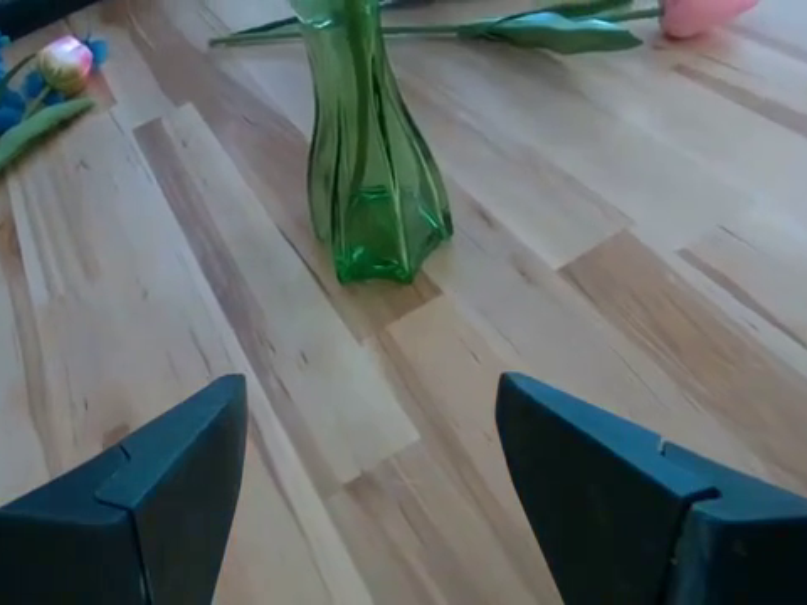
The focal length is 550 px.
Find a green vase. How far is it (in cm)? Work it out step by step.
Position in the image: (375, 187)
Endpoints: (311, 144), (421, 135)
Apparent size = √((421 − 311)² + (144 − 135)²) = 110 px
Physical size ≈ 4.3 cm
Depth = focal length × physical size / apparent size = 550 × 4.3 / 110 = 21.5 cm
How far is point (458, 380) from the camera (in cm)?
21.6
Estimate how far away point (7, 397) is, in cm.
25.7
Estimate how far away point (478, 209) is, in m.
0.26
